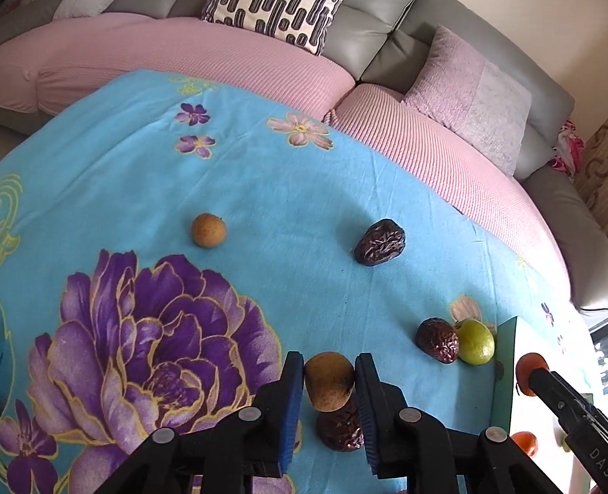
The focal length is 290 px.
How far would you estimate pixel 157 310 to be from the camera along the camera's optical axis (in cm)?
15.9

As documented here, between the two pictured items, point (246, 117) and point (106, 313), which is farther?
point (246, 117)

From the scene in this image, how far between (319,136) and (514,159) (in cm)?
69.6

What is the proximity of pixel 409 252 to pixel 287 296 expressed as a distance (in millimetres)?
153

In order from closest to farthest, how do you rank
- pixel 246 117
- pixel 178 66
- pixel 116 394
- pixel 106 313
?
pixel 116 394 < pixel 106 313 < pixel 246 117 < pixel 178 66

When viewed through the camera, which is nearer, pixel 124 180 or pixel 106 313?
pixel 106 313

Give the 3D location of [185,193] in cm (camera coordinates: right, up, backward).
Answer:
(-9.9, 4.7, -22.3)

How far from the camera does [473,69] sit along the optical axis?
2.020ft

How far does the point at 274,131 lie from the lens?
12.80 inches

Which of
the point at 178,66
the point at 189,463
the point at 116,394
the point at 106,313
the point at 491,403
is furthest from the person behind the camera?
the point at 178,66

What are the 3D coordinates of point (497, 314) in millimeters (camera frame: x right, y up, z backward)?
(242, -78, -291)

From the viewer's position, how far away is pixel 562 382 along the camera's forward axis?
0.119m

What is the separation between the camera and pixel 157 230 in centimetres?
19.3

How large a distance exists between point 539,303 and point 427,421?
46.6 centimetres

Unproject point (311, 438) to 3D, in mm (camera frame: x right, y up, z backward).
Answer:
(3, -115, -145)

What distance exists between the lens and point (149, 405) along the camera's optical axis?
123 millimetres

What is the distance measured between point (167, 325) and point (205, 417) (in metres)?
0.060

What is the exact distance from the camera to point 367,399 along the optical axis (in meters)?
0.081

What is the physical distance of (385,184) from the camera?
34.6 cm

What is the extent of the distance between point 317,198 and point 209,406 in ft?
0.686

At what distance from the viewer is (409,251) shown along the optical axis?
28.8cm

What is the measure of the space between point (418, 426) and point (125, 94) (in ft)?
1.379
